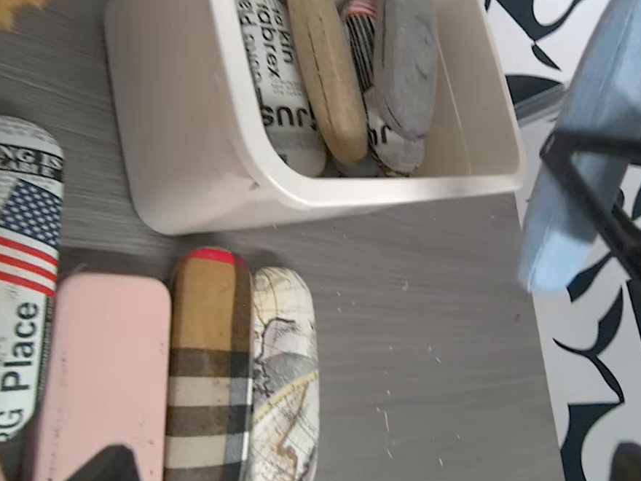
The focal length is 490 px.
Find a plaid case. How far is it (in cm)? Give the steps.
Location: (210, 347)
Edge pixels: (169, 380), (249, 384)
Size in the image = sqrt((249 - 169)^2 + (384 - 380)^2) = 80 px
Real size: about 5.4 cm
Depth = focal length * real size / size in the image = 490 * 5.4 / 80 = 33.1 cm
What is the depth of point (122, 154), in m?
0.354
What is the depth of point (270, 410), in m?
0.348
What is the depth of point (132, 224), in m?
0.348
